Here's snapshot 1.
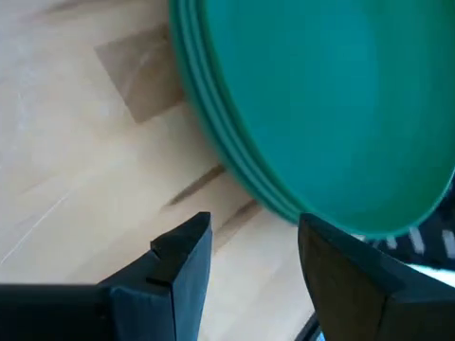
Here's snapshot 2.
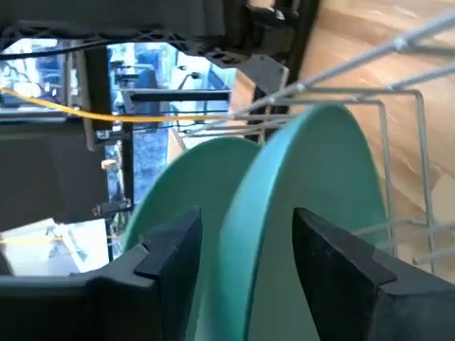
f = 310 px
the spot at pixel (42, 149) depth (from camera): 286.1 cm
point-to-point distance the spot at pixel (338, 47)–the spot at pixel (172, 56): 277.7 cm
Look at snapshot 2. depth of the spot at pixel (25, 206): 305.4 cm
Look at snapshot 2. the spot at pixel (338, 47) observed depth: 36.5 cm
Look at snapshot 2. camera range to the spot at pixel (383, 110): 31.7 cm
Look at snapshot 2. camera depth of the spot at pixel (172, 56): 289.9 cm
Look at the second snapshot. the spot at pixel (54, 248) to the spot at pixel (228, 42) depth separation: 306.9 cm
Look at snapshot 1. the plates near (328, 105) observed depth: 23.4 cm
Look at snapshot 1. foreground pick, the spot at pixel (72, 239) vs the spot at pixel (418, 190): the spot at pixel (72, 239)
